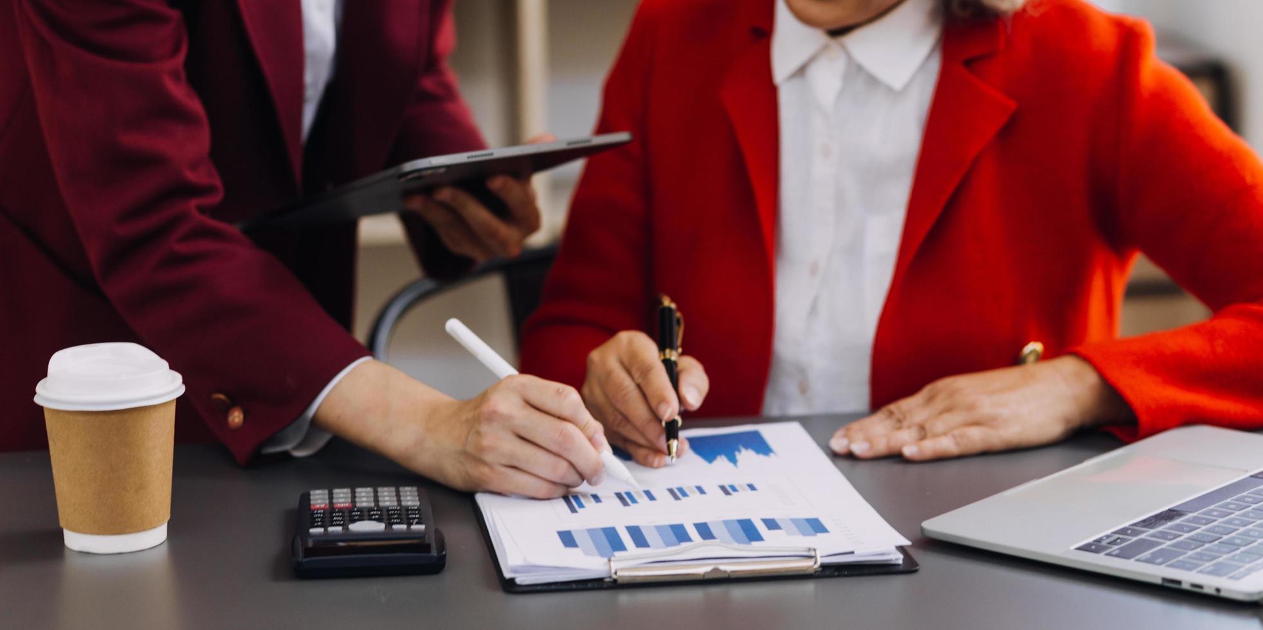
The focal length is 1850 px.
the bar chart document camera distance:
1016 mm
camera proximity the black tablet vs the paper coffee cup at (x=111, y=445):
the paper coffee cup
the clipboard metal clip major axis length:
106 mm
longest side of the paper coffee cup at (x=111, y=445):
108 mm
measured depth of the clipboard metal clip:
942 mm
